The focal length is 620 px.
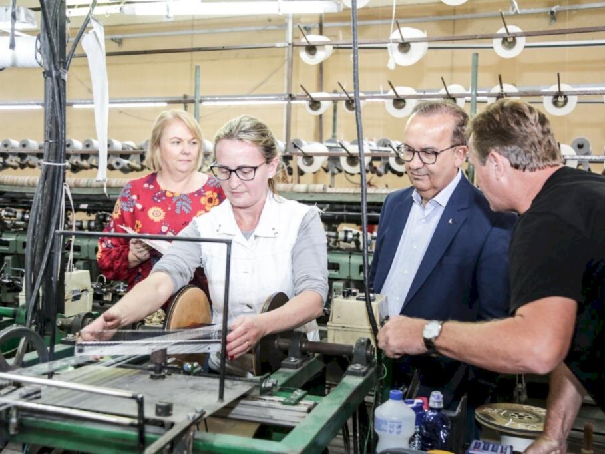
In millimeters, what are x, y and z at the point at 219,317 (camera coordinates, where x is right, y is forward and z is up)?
(-234, 1766, -258)

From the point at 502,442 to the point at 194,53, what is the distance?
7.98m

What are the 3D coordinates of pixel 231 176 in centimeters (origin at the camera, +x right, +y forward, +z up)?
(-20, 173, 14)

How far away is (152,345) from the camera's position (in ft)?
4.51

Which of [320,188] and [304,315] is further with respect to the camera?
[320,188]

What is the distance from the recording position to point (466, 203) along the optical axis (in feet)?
6.48

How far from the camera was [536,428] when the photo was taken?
161 cm

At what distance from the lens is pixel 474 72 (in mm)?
4514

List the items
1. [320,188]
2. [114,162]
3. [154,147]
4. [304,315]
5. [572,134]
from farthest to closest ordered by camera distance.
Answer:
1. [572,134]
2. [114,162]
3. [320,188]
4. [154,147]
5. [304,315]

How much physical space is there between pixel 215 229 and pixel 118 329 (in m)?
0.43

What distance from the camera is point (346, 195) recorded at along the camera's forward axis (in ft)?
14.1

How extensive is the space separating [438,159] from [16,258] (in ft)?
12.3

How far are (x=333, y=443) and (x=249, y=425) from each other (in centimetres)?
195

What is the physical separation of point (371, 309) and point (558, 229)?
17.7 inches

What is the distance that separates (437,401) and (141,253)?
1.20 m

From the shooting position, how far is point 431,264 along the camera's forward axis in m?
1.92

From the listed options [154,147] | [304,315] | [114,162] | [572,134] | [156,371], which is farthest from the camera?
[572,134]

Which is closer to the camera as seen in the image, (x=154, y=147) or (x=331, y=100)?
(x=154, y=147)

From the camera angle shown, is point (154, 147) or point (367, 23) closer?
point (154, 147)

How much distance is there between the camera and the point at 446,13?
7.55 m

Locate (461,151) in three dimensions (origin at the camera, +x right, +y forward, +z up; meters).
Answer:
(0.52, 2.02, 0.25)

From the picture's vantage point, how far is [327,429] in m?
1.08

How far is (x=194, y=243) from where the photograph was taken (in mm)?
1825
